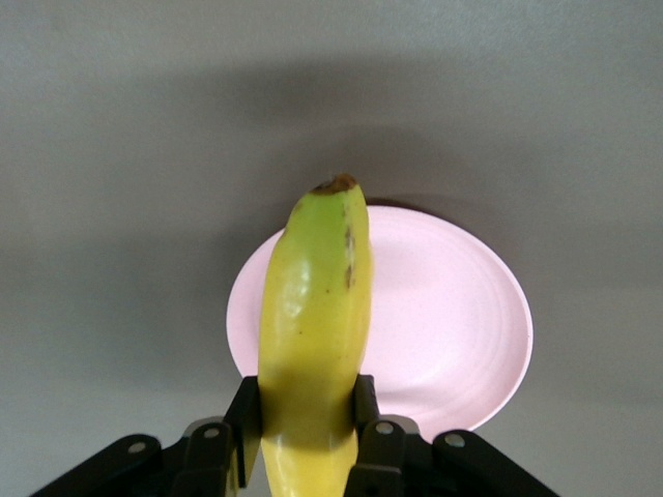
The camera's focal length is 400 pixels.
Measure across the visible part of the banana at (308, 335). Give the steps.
Physical size ≈ 3.8 cm
Opposite edges: (259, 333), (366, 338)
Apparent size = √((366 − 259)² + (338 − 333)²) = 107 px
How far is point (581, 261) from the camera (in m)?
0.24
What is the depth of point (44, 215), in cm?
28.3
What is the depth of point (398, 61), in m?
0.21
